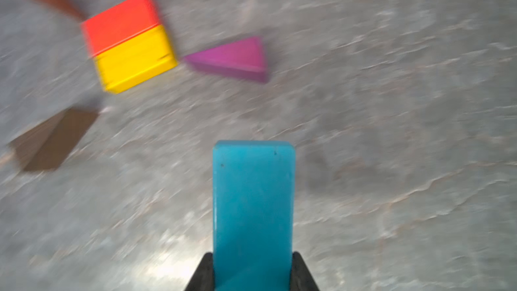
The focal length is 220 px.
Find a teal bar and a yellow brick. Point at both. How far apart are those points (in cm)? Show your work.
Teal bar: at (254, 167), depth ≈ 7.5 cm
Yellow brick: at (143, 57), depth ≈ 17.8 cm
Gap in the image plane ≈ 11.3 cm
Depth gap = 17.8 - 7.5 = 10.3 cm
Total distance = √(gap in the image plane² + depth gap²) = √(11.3² + 10.3²) = 15.3 cm
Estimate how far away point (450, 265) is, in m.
0.166
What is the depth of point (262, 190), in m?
0.075
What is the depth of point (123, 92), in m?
0.195
